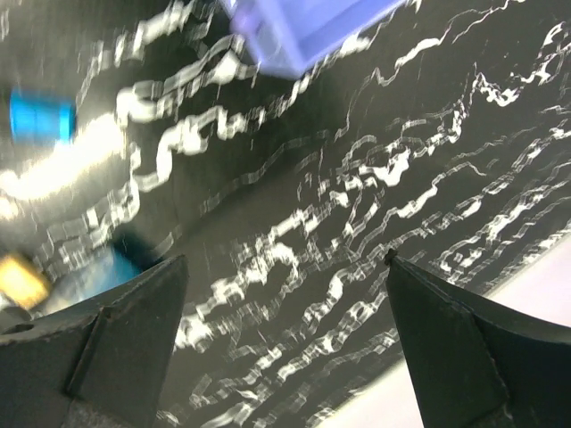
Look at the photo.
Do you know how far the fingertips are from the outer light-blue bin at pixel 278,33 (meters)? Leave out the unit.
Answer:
0.135
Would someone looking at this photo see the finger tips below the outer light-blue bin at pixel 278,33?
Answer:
yes
